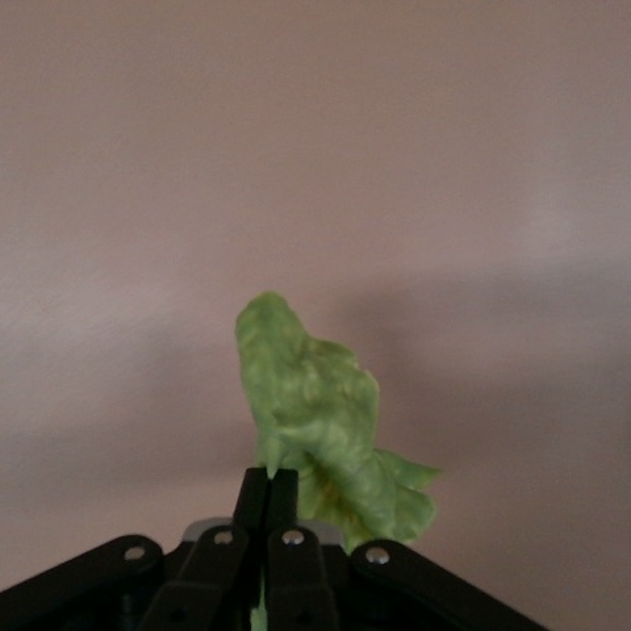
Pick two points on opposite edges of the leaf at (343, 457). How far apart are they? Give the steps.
Physical size ≈ 10.6 cm
Edges: (237, 318), (409, 542)
Size in pixels = √((409 - 237)² + (542 - 318)²) = 282 px
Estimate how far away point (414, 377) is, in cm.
31.8
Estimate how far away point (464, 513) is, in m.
0.319
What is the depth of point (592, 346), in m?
0.322
